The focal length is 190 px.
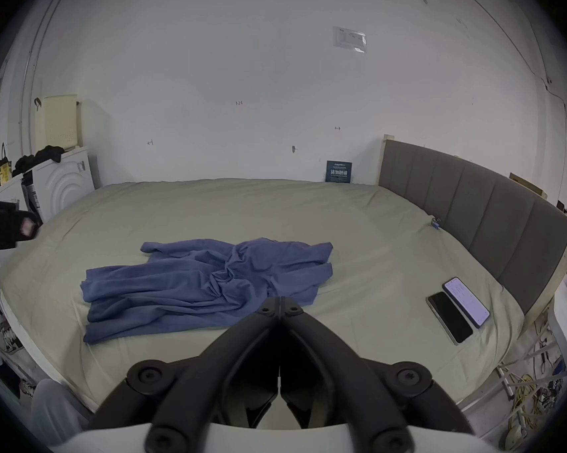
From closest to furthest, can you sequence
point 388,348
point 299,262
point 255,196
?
point 388,348
point 299,262
point 255,196

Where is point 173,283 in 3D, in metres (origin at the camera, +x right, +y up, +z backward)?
(-0.233, -0.124, -0.347)

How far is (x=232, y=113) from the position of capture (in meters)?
0.966

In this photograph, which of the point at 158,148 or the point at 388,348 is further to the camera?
the point at 158,148

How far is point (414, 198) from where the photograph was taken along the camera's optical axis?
0.873 meters

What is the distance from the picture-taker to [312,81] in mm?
854

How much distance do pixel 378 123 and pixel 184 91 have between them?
4.022ft

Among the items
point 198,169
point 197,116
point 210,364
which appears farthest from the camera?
point 198,169

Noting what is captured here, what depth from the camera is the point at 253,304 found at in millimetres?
337

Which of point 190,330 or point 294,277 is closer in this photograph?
point 190,330

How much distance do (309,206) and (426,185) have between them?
2.089 feet

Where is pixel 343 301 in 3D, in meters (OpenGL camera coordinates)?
(0.123, -0.155, -0.359)

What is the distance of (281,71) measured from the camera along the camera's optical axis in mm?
829

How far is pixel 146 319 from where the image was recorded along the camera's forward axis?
0.881 feet

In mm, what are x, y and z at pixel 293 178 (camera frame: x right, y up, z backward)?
(64, 303, -1160)

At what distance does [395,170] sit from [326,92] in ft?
2.090

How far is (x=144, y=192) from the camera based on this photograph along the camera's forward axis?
0.858 m

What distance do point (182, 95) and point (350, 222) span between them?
4.015 ft

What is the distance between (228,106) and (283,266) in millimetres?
1015

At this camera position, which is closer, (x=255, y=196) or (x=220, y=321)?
(x=220, y=321)

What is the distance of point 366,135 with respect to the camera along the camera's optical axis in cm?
98.8

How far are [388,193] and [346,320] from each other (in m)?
0.833

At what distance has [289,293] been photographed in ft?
1.194
